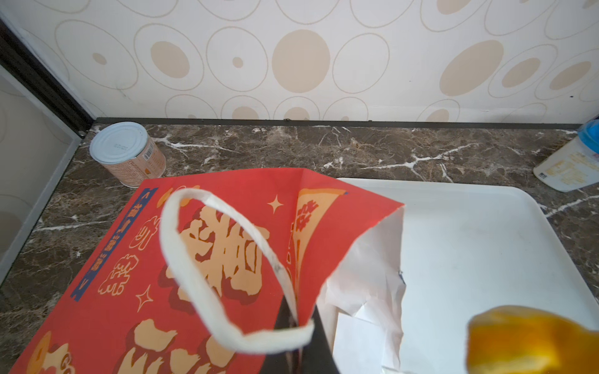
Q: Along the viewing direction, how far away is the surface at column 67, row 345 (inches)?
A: About 6.0 in from the camera.
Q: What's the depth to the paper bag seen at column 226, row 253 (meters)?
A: Roughly 0.143 m from the viewpoint.
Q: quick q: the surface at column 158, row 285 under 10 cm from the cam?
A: no
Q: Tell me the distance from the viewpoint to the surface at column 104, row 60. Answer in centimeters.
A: Around 34.8 cm.
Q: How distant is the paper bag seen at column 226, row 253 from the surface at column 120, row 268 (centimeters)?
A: 10.9 cm or so.
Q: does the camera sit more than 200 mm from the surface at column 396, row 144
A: yes
